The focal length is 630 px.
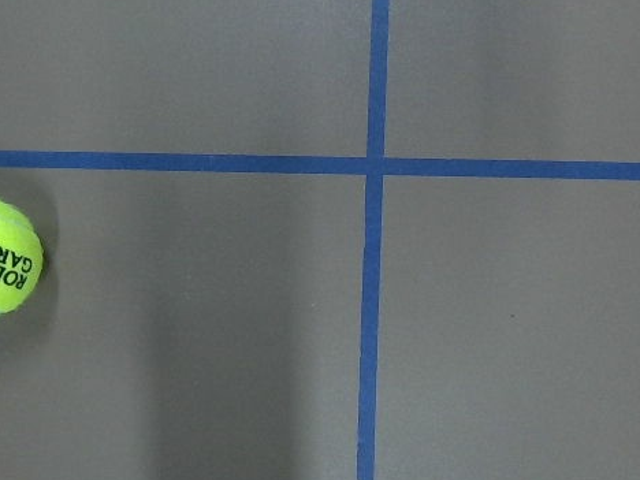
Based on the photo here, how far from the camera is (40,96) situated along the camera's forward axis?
385 mm

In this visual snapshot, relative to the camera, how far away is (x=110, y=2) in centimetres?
38.2

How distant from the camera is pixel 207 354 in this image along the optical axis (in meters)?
0.374

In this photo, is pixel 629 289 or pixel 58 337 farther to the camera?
pixel 58 337

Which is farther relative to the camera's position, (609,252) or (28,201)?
(28,201)

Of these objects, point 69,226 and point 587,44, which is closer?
point 587,44

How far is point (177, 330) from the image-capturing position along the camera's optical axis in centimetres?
37.5

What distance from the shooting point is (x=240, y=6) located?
0.376 meters

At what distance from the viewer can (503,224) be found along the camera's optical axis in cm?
36.1

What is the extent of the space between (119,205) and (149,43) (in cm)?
9.8

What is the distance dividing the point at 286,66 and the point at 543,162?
0.159 m

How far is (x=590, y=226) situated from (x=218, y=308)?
8.70 inches

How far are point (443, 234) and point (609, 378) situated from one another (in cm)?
12.6

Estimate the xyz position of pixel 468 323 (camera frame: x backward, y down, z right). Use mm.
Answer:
(-362, 48, 86)

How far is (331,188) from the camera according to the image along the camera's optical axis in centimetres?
36.9

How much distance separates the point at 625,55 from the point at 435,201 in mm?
136

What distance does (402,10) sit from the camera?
0.368m

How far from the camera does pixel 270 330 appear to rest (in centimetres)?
37.1

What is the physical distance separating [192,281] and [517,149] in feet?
0.671

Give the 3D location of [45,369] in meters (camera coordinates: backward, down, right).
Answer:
(-0.381, 0.078, -0.164)

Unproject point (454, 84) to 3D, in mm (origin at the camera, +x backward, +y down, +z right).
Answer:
(-364, -90, 78)
